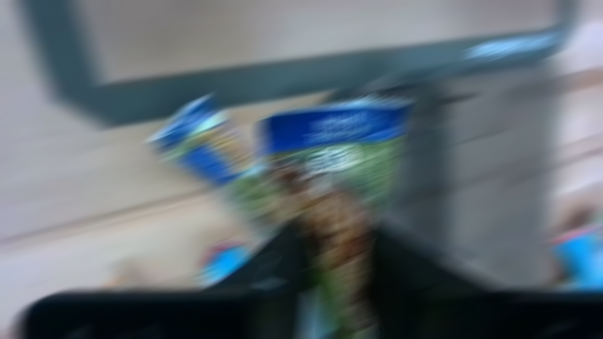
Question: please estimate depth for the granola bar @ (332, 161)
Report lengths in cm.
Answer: I'd say 8.3 centimetres.

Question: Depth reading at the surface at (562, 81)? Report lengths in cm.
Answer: Approximately 29.5 centimetres.

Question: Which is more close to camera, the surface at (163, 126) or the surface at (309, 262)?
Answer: The closer one is the surface at (309, 262).

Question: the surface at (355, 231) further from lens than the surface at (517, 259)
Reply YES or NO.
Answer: NO

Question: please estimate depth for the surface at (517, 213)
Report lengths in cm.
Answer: The camera is 31.6 centimetres from the surface at (517, 213).

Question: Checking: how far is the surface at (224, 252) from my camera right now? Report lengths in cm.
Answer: Roughly 19.7 centimetres.

